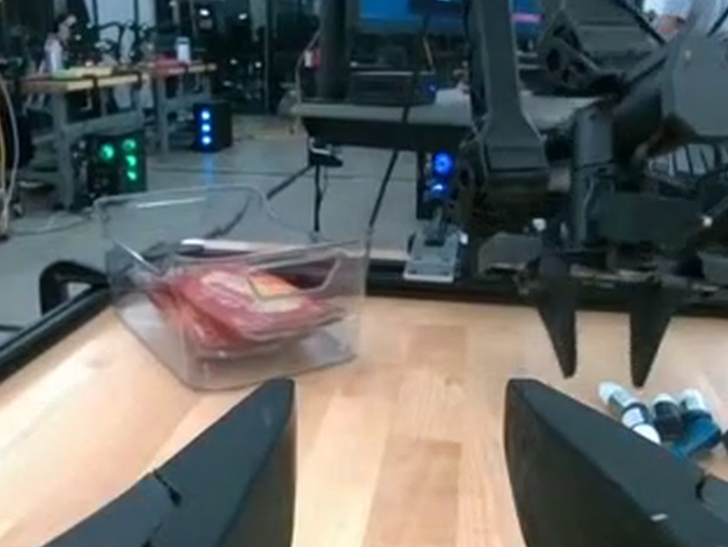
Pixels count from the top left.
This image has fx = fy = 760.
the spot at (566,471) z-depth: 9cm.
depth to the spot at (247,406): 9cm.
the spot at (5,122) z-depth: 462cm.
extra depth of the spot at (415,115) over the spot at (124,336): 52cm.
